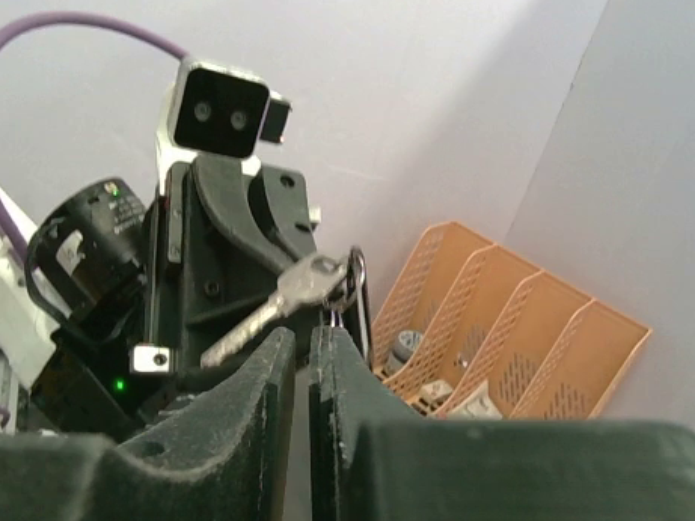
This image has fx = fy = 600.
[request] Which object has the greater depth, the spot at 492,154 or the spot at 39,173? Tell me briefly.
[reply] That would be the spot at 492,154.
[request] I'd like to know the distance between the spot at 39,173 and the spot at 502,33. A rough figure will do. Tell me briefly.
[reply] 629mm or so.
[request] Report the point-to-point distance between the spot at 382,131 and the spot at 492,154. A rough figure will do. Tell me briefly.
[reply] Close to 200mm.
